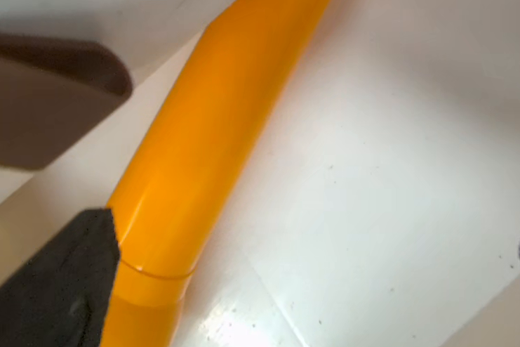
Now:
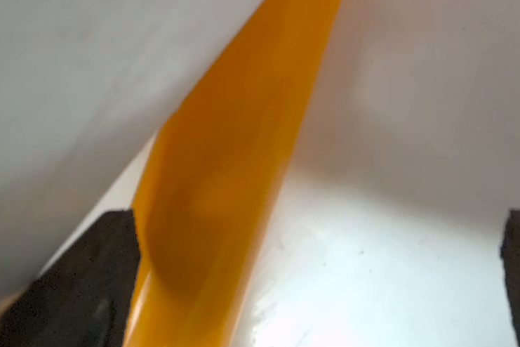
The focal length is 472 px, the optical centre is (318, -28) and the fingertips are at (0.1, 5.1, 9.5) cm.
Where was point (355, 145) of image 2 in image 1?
[340, 81]
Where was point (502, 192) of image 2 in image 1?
[444, 140]
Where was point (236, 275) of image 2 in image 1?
[235, 163]
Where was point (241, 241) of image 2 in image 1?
[243, 135]
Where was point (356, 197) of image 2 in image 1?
[335, 122]
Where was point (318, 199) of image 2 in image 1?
[304, 122]
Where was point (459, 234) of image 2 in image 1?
[406, 166]
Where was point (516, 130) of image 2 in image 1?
[461, 95]
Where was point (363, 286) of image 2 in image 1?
[329, 192]
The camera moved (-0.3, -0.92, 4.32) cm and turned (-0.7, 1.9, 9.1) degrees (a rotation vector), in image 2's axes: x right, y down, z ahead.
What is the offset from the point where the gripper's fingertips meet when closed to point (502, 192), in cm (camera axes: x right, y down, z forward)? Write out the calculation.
Same point in image 1: (444, 140)
Lens distortion: small
Corrected for the turn = (444, 140) rotated by (0.7, -1.9, -9.1) degrees = (451, 112)
Parallax in y = 112 − 192 = -80 px
Pixels from centre = 112 − (-28) = 140 px
Depth = (focal length × move down − pixels from centre × move ahead) / parallax = (472 × (-0.92) − 140 × 4.32) / (-80) = (-434.24 − 604.8) / (-80) = -1039.04 / (-80) = 13.0 cm
Right of the camera ≈ 5.1 cm
Down from the camera ≈ 5.6 cm
Offset = (right, down, depth) − fingertips = (5.1, 5.6, 13.0) − (0.1, 5.1, 9.5) = (5.0, 0.5, 3.5) cm
Would closing now pinch that exact spot? no
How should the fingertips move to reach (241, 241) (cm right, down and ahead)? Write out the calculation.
Same point in image 1: (243, 135)
Lens distortion: small
Corrected for the turn = (243, 135) rotated by (0.7, -1.9, -9.1) degrees = (254, 140)
Parallax in y = 140 − 241 = -101 px
Pixels from centre = 140 − (-28) = 168 px
Depth = (focal length × move down − pixels from centre × move ahead) / parallax = (472 × (-0.92) − 168 × 4.32) / (-101) = (-434.24 − 725.76) / (-101) = -1160 / (-101) = 11.5 cm
Right of the camera ≈ -1.9 cm
Down from the camera ≈ 6.1 cm
Offset = (right, down, depth) − fingertips = (-1.9, 6.1, 11.5) − (0.1, 5.1, 9.5) = (-2.0, 1.0, 2.0) cm
Would closing now pinch that exact spot? no
